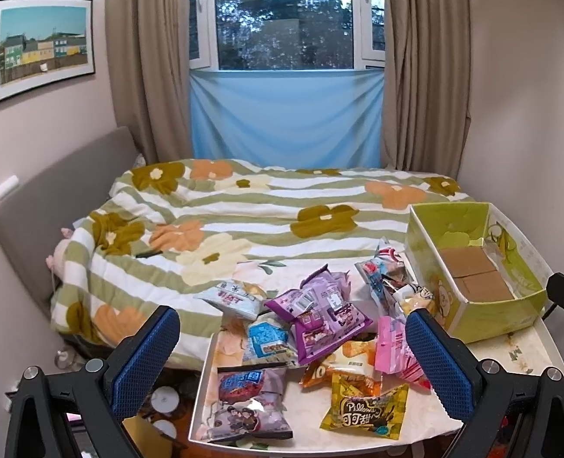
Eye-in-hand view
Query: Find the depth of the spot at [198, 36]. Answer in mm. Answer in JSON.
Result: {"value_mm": 1325}
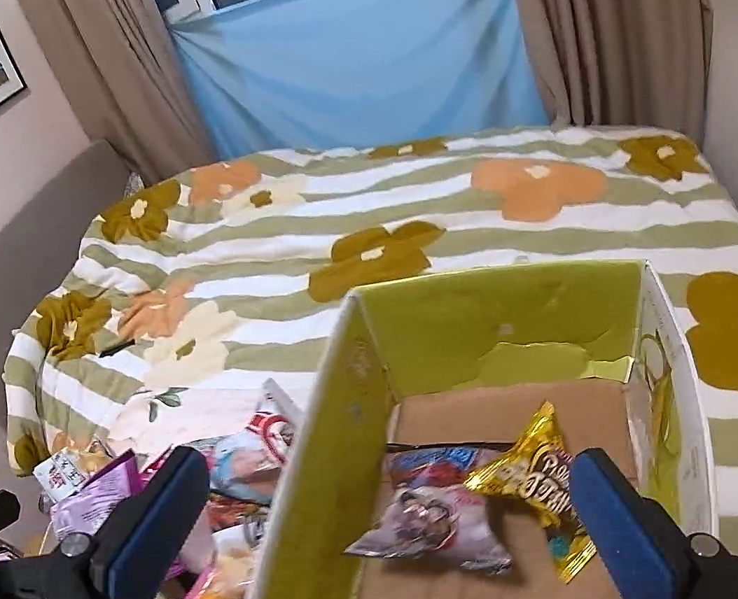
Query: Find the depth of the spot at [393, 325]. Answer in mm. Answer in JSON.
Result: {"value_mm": 377}
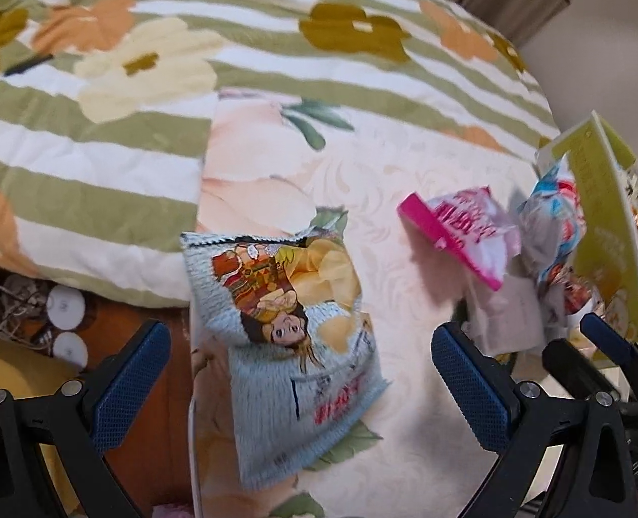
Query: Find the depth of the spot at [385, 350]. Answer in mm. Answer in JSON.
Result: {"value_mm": 211}
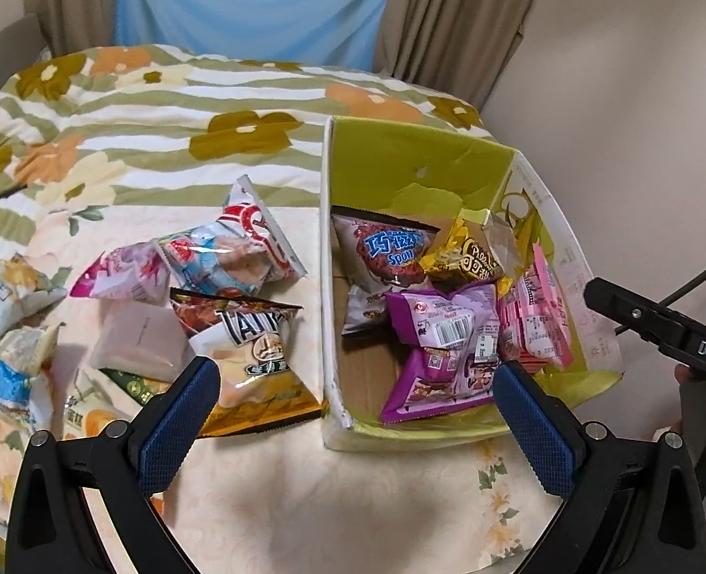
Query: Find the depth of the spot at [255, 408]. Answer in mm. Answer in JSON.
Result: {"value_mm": 222}
